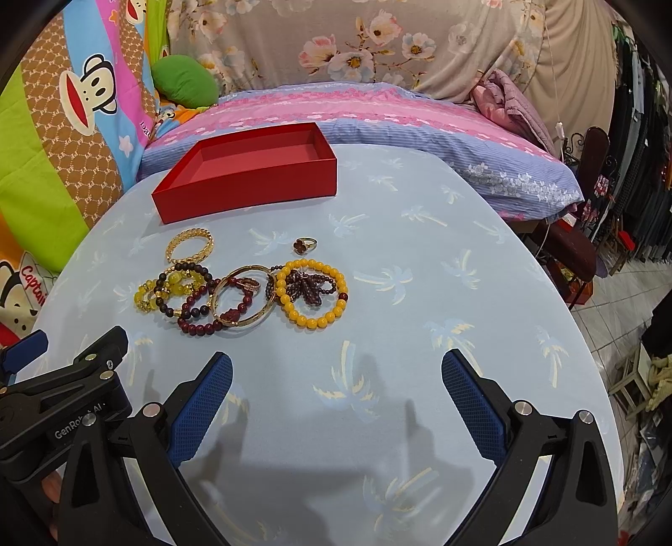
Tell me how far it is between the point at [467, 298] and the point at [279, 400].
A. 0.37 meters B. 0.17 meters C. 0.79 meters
B
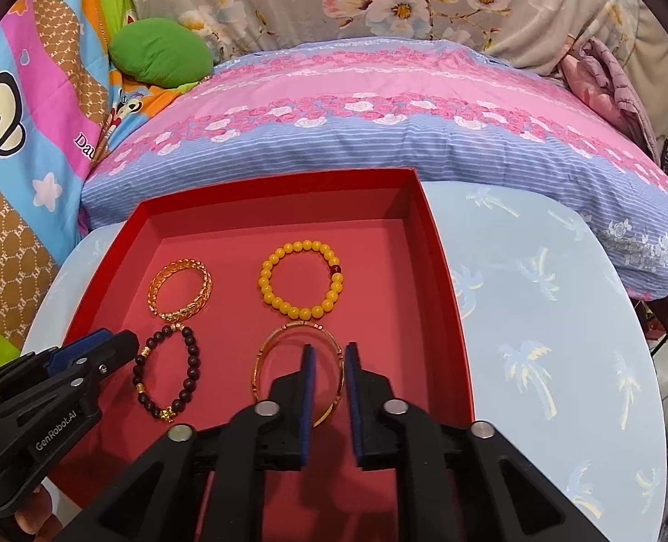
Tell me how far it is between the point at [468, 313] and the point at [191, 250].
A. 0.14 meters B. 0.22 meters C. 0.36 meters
B
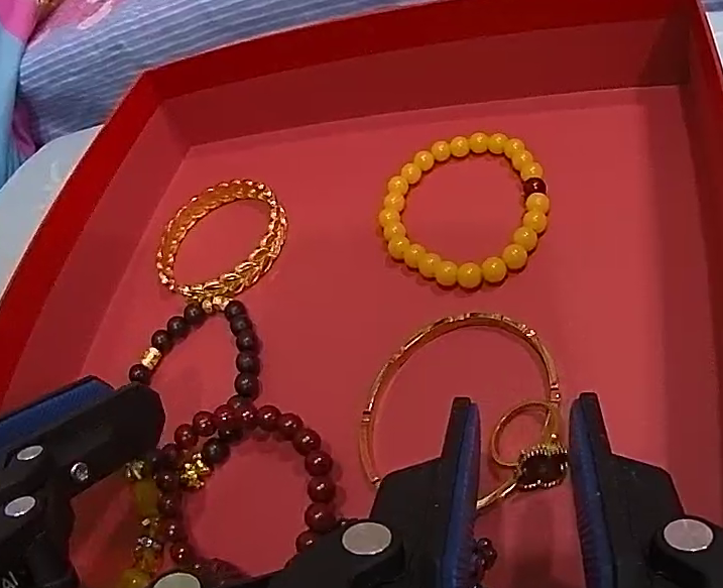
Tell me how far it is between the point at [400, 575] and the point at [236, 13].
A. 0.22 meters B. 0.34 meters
B
